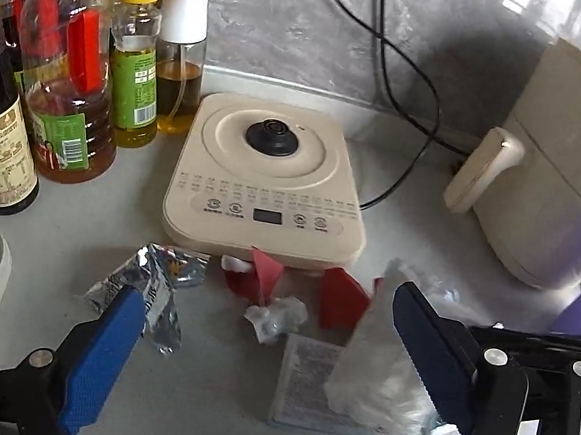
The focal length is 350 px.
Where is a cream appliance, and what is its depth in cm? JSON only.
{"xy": [262, 175], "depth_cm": 31.7}
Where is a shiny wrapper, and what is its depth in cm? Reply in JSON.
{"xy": [156, 271], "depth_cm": 20.7}
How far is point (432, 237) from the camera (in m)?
0.346
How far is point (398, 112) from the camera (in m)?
0.422
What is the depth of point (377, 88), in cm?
41.2
